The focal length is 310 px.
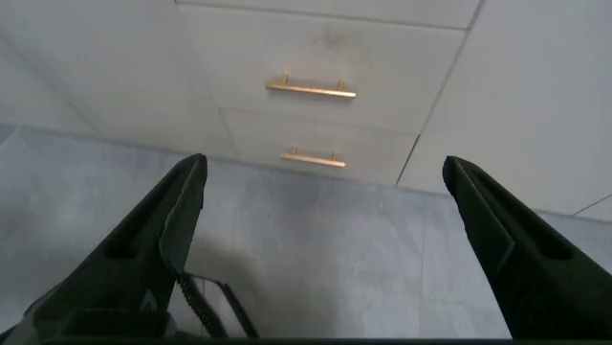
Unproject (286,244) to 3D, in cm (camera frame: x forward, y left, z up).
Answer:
(85.4, 4.3, -19.8)

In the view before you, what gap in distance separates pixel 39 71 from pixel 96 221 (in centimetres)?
43.8

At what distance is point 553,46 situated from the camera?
38.2cm

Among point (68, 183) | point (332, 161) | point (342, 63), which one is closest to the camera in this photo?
point (342, 63)

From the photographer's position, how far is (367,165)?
0.72m

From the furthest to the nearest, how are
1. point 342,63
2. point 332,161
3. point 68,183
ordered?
point 68,183 > point 332,161 > point 342,63

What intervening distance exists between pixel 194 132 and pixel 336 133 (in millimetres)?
374

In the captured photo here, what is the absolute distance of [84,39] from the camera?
0.57 metres

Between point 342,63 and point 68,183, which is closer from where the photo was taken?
point 342,63

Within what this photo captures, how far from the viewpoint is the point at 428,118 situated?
1.769ft

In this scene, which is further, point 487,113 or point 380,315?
point 380,315

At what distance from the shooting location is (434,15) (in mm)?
382

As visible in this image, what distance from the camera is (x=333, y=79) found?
0.51 m

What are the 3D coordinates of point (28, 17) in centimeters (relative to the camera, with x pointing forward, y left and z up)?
(55.2, 48.6, 27.5)

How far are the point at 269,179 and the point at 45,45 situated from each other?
59.0 cm

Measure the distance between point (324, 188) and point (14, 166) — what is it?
1.02 m

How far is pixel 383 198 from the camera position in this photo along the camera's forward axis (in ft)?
2.93

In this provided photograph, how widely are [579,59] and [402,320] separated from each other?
0.63 m

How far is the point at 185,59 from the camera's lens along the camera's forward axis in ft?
1.83

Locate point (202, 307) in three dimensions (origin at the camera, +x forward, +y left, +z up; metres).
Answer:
(0.788, 0.253, -0.341)

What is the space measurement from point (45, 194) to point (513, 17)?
1246mm

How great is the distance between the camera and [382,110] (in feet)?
1.80
